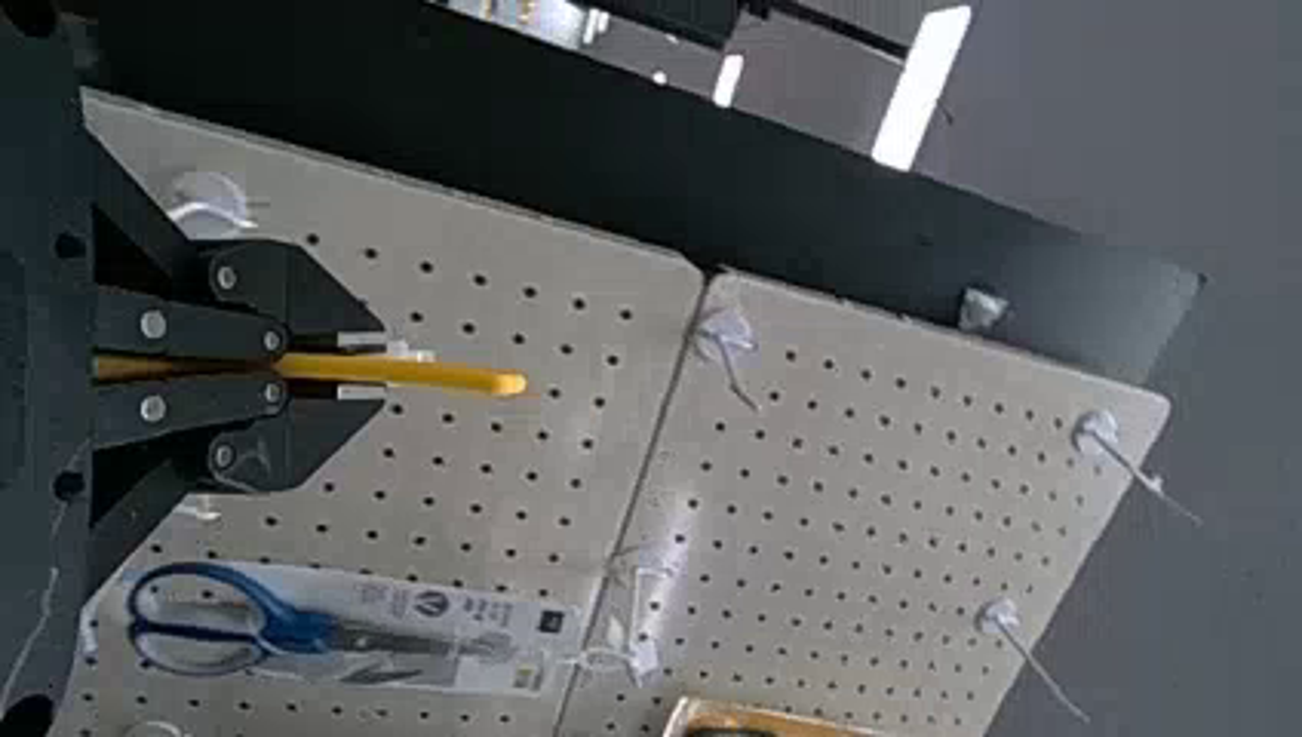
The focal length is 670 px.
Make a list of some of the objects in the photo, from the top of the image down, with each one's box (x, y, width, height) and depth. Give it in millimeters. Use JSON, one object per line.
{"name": "white pegboard", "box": [58, 95, 645, 642], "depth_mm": 426}
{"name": "white plastic hook", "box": [169, 172, 89, 68], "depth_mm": 327}
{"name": "white pegboard", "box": [559, 276, 608, 461], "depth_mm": 492}
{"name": "white plastic hook", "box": [694, 307, 64, 104], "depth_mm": 410}
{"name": "white plastic hook", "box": [1072, 411, 132, 114], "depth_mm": 506}
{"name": "white plastic hook", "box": [175, 494, 46, 28], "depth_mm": 380}
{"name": "blue scissors", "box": [126, 562, 387, 114], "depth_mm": 313}
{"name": "white plastic hook", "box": [976, 596, 114, 129], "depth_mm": 550}

